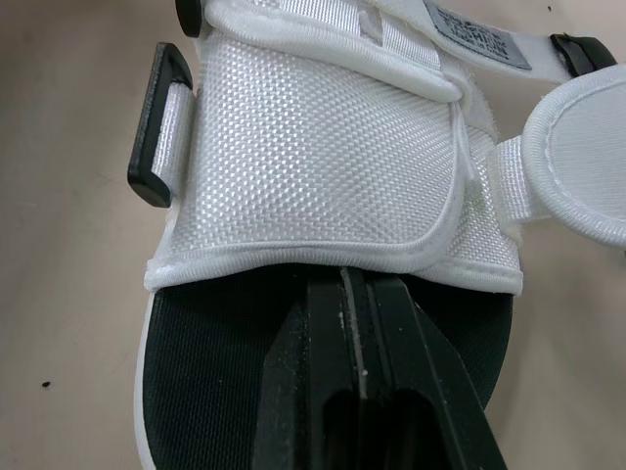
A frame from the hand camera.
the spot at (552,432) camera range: 4.6 in
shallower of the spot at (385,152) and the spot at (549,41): The spot at (385,152)
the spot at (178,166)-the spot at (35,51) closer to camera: The spot at (178,166)
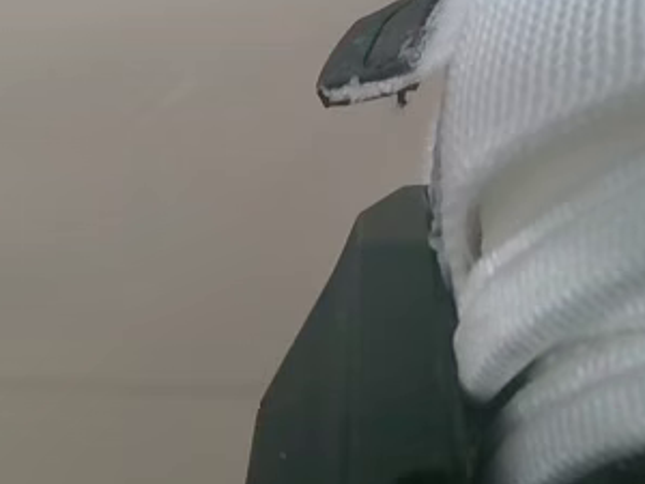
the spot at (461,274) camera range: 2.6 in
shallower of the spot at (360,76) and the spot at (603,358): The spot at (603,358)
